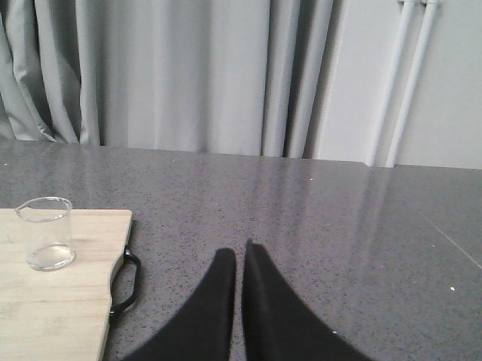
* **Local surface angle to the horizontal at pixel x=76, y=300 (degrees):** 2
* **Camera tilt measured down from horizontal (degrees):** 23
